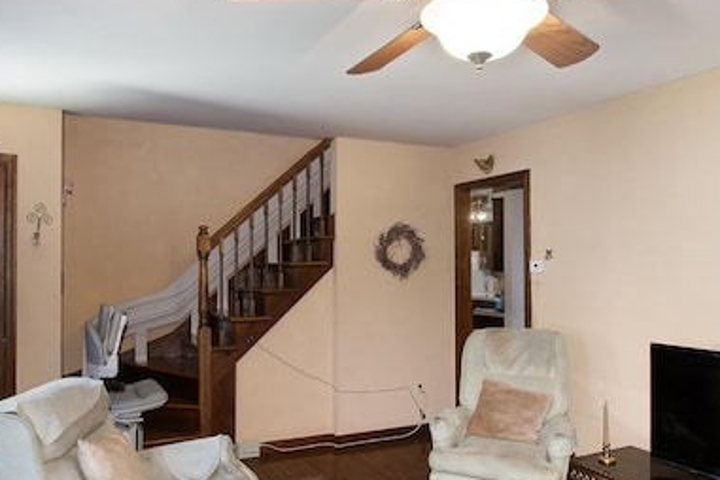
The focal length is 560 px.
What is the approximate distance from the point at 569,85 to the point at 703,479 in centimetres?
215

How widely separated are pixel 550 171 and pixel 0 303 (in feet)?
11.9

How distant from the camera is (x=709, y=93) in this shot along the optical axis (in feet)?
10.1

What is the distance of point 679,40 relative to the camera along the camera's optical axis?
2.65 metres

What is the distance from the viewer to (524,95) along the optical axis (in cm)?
346

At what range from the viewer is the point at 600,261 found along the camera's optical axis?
3.67 meters

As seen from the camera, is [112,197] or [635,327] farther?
[112,197]

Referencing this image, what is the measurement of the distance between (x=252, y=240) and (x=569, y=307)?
2.39m

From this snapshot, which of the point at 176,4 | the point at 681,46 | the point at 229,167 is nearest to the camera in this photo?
the point at 176,4

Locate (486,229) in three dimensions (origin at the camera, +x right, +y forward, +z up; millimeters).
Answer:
(1528, 6966, 115)

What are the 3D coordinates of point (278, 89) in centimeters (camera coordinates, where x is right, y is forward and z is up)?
(-48, 325, 87)

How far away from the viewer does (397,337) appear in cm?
470

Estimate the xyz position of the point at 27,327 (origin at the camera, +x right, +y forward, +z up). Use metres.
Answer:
(-2.14, 3.41, -0.57)

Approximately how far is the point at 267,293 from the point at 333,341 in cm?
69

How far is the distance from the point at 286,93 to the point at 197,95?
557mm

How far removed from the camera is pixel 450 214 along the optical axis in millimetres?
4953

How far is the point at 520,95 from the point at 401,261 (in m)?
1.74

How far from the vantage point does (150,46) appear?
2.55 meters

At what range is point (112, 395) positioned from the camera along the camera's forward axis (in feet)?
11.0

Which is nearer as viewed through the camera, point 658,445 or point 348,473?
point 658,445

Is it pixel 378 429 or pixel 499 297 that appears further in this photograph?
pixel 499 297

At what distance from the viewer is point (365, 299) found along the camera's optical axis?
4.55 meters

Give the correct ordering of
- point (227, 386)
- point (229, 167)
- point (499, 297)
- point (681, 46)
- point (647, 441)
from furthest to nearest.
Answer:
point (499, 297) → point (229, 167) → point (227, 386) → point (647, 441) → point (681, 46)
